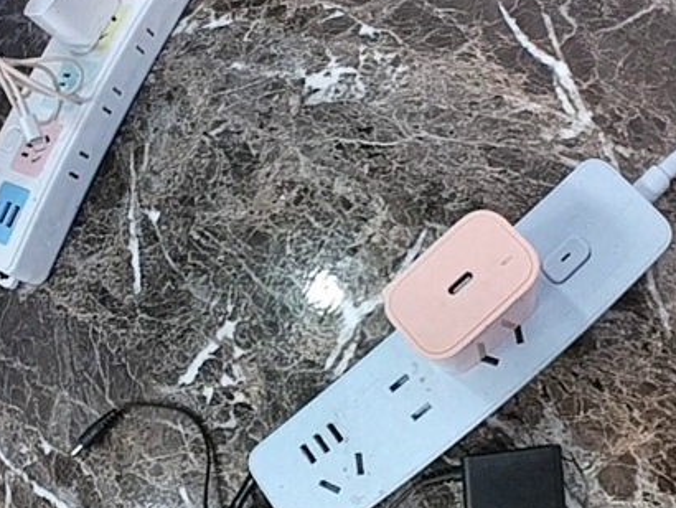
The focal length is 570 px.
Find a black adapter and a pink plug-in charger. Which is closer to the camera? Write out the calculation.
Black adapter: pixel (513, 489), depth ~ 16.7 cm
Pink plug-in charger: pixel (462, 299), depth ~ 14.7 cm
Compare the depths: 14.7 < 16.7
Answer: pink plug-in charger
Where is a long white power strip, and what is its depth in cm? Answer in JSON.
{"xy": [25, 197], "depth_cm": 29.1}
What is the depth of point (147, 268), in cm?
28.1
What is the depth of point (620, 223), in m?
0.17
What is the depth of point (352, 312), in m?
0.23
